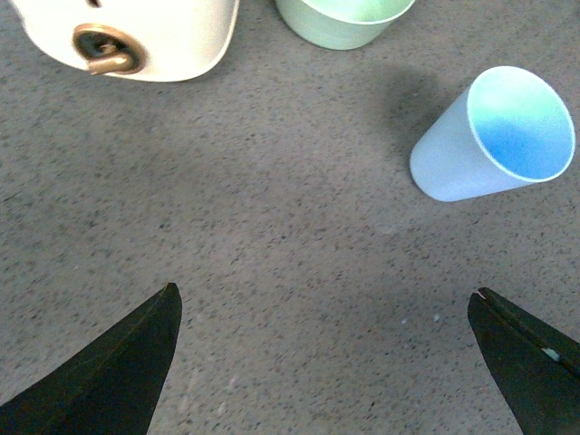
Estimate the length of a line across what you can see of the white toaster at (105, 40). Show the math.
Physical size ≈ 12.2 cm
Endpoints: (32, 40), (229, 40)
Apparent size = 229 - 32 = 197 px
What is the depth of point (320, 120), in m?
0.28
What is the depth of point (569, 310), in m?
0.29
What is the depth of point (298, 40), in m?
0.30
